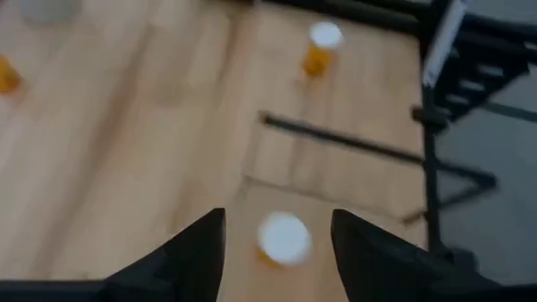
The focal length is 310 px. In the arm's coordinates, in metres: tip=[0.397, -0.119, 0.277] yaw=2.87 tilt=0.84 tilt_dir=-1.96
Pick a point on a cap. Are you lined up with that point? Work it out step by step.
Cap: pixel (284, 239)
Spot straight below the gripper: (237, 295)
Gap right in the picture ≈ 0.038 m
Gap up in the picture ≈ 0.043 m
Picture right, in the arm's axes = (cos(yaw), sin(yaw)) = (cos(2.87), sin(2.87)) = (-0.963, 0.268)
Picture up, in the arm's axes = (-sin(yaw), cos(yaw)) = (-0.268, -0.963)
Move = gap right × picture right + gap up × picture up = 0.038 × (-0.963, 0.268) + 0.043 × (-0.268, -0.963) = (-0.048, -0.031) m
Target = tip + move = (0.397, -0.119) + (-0.048, -0.031) = (0.349, -0.150) m
Distance to move = √((-0.048)² + (-0.031)²) = 0.057 m
Lined up (within 0.02 m)? 0.057 ≥ 0.02, so no
